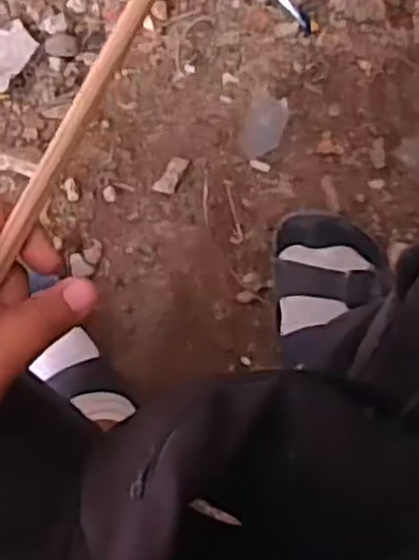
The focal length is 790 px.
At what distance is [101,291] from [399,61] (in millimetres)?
377

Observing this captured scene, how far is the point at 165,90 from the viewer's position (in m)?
0.80

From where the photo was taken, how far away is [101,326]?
791 mm

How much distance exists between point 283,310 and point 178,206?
0.15 meters

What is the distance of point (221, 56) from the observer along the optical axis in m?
0.80

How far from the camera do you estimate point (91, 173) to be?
799 millimetres

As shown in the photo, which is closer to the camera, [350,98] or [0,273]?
[0,273]

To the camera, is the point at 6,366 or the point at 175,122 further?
the point at 175,122

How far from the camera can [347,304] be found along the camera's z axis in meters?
0.72

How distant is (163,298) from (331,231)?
179 millimetres

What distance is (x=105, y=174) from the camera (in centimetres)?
79.6

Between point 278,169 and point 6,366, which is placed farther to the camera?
point 278,169

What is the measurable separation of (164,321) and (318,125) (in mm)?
250

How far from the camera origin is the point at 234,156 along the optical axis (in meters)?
0.79

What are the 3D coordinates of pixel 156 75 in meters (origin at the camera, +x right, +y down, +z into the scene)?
(-0.054, -0.209, 0.801)

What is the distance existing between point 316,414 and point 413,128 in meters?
0.50

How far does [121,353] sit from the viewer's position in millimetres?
793

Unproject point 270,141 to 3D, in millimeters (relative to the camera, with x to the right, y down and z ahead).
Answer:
(60, -138, 784)

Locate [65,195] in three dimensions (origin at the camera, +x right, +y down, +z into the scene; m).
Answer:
(-0.148, -0.086, 0.800)

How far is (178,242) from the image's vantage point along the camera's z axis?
794mm

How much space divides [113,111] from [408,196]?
306 millimetres
